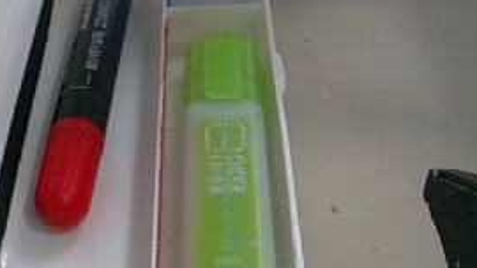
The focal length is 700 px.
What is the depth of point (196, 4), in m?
0.256
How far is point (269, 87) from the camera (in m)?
0.216
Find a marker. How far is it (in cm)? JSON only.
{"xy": [78, 97], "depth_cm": 21.9}
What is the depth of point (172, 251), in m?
0.194
